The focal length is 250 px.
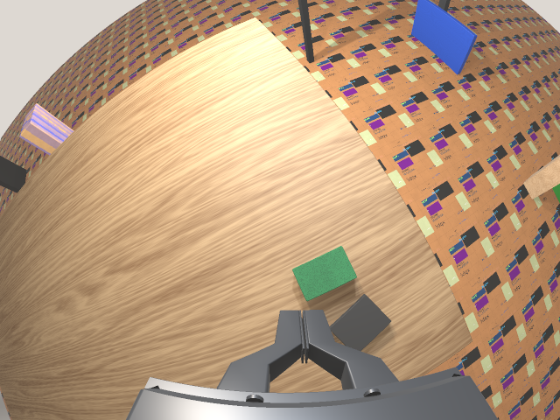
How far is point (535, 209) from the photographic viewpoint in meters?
0.943

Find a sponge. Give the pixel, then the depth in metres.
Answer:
(324,273), 0.395 metres

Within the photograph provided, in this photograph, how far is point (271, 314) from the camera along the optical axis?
16.68 inches

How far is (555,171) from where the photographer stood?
728 mm

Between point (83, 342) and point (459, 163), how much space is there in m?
1.739

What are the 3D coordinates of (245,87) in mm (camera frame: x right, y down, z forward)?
(-88, -309, 588)

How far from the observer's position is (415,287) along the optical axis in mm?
391

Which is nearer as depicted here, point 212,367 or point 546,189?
point 212,367

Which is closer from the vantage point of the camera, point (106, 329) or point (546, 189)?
point (106, 329)

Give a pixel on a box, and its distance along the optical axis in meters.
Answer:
[360, 324], 0.374 meters

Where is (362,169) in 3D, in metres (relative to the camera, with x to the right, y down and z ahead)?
(0.161, -0.079, 0.472)

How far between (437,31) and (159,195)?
190.6cm

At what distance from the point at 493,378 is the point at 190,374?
4.639 feet

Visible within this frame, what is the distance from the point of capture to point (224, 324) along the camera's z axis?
43.2 centimetres

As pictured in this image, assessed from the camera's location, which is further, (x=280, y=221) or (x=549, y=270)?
(x=549, y=270)

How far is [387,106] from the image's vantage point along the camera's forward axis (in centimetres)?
128.6

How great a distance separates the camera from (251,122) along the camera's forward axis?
1.806 feet

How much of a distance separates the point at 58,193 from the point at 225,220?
67.6 centimetres

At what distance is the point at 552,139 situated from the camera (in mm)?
1008
